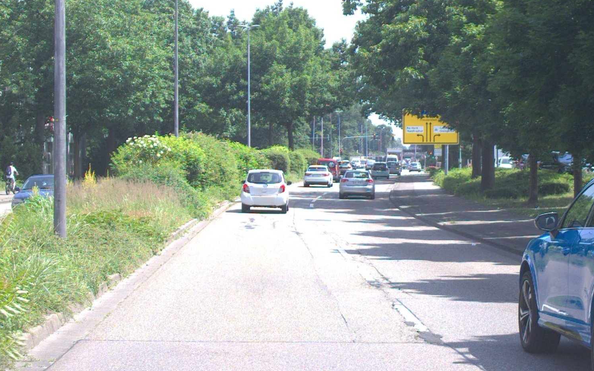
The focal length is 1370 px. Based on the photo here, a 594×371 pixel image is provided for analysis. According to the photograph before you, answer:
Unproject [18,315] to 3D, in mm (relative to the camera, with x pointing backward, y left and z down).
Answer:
(-11081, 2255, 1046)

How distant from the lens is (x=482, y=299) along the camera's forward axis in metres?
17.6

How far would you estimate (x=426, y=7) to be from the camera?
179ft

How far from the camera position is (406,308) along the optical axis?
16.1 m

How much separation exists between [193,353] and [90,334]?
1666 millimetres

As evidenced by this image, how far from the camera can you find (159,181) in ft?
129

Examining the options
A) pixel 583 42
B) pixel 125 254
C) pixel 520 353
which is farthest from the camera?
pixel 583 42

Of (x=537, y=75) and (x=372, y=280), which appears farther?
(x=537, y=75)

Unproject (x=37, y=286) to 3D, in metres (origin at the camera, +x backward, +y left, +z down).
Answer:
(-11.16, 2.12, 0.82)

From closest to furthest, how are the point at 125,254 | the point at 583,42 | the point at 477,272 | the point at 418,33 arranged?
the point at 125,254 → the point at 477,272 → the point at 583,42 → the point at 418,33

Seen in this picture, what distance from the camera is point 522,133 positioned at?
45065 mm

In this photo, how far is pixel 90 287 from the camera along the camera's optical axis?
49.0ft

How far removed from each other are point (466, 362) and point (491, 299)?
20.8 feet

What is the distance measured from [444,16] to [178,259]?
1314 inches

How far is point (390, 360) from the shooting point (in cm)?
1156

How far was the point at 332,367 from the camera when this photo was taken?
1095cm

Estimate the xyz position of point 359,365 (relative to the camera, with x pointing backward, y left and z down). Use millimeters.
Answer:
(-11091, -505, 1451)

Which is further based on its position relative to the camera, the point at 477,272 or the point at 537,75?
the point at 537,75

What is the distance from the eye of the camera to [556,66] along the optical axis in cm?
2907

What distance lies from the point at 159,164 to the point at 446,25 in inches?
713

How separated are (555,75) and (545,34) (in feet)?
4.07

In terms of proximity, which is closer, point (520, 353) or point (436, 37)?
point (520, 353)

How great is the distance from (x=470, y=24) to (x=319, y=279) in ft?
104
